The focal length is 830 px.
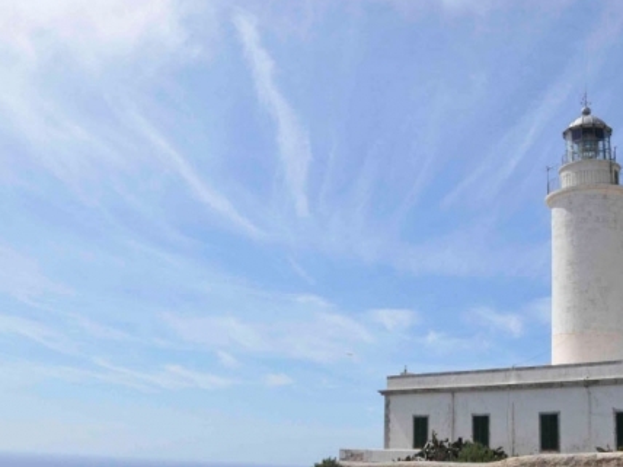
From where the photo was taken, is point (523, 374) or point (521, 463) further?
point (523, 374)

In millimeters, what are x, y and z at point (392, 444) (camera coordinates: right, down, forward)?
(2702, 7056, 27522)

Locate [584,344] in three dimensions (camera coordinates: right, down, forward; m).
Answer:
(8.62, 3.49, 25.89)

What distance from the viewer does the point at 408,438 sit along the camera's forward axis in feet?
89.1

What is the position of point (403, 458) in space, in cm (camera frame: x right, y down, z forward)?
(275, 671, 2446)

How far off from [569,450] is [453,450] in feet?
10.8

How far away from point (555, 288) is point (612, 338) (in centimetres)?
253

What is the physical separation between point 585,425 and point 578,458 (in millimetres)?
8752

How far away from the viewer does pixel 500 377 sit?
83.1 ft

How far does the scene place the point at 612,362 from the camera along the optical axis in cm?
2297

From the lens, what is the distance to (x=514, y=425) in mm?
24517

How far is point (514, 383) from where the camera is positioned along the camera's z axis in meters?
24.8

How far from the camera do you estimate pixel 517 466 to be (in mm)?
15701

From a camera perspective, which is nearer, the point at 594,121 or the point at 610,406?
the point at 610,406

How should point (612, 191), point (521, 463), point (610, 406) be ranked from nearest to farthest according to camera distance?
point (521, 463)
point (610, 406)
point (612, 191)

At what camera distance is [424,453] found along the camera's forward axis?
23688 millimetres

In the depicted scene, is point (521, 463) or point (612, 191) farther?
point (612, 191)

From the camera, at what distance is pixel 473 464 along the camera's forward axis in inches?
697

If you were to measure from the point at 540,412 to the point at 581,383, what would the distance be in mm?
1560

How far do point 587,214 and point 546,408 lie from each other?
6791 mm

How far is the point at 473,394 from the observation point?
25.8 meters

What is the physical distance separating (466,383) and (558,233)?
598cm

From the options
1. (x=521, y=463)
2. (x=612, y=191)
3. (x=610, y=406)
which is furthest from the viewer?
(x=612, y=191)
